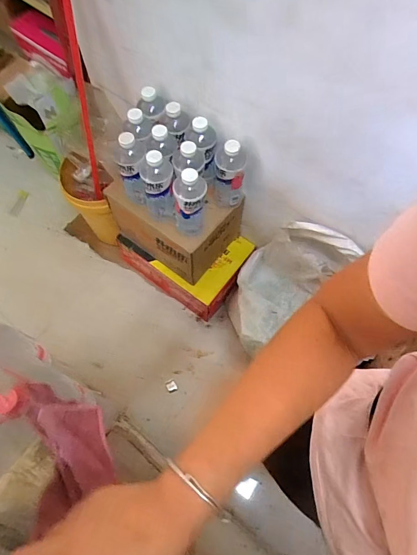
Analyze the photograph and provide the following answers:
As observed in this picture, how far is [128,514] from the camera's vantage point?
269 mm

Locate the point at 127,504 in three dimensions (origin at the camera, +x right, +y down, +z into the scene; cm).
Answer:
(-6.3, 17.5, 27.5)

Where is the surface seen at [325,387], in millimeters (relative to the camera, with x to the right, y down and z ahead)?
(97, 92, 298)

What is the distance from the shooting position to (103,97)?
1.23 m

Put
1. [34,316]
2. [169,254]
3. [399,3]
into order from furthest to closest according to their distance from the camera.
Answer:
[34,316]
[169,254]
[399,3]

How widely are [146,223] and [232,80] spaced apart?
0.45m

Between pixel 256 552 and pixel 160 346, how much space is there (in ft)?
2.35

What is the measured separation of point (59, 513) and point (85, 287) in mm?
1165

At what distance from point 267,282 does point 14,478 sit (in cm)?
86.0

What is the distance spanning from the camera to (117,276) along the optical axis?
59.08 inches

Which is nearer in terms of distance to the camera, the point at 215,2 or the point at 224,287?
the point at 215,2

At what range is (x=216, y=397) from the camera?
133.9cm

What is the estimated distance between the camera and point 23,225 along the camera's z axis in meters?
1.55

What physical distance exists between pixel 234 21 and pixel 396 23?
11.75 inches

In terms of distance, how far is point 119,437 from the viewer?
1.09 metres

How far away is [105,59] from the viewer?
1.06 m

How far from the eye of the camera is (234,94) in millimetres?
855

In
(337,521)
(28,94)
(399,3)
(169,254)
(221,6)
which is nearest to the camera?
(337,521)

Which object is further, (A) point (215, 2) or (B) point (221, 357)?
(B) point (221, 357)

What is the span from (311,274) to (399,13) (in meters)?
0.66

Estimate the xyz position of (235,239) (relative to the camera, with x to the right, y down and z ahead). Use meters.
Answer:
(0.101, -0.144, 1.349)

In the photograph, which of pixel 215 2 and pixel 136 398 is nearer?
pixel 215 2

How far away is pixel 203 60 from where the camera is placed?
2.743 ft
